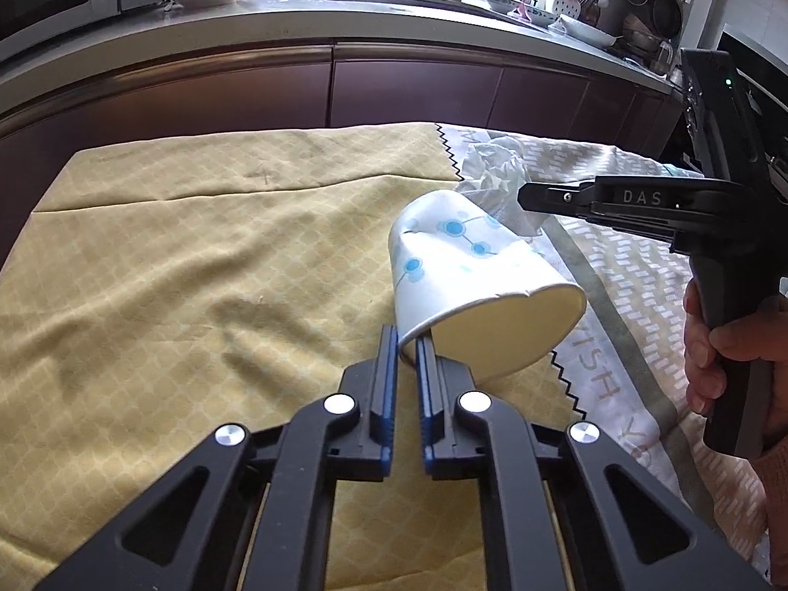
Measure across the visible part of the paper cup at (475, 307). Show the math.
True size ≈ 8.6 cm
Endpoints: (388, 241), (541, 357)
Size in pixels = √((541 − 388)² + (357 − 241)²) = 192 px
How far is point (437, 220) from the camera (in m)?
0.16
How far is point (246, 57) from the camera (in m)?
0.38
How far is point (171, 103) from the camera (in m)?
0.36
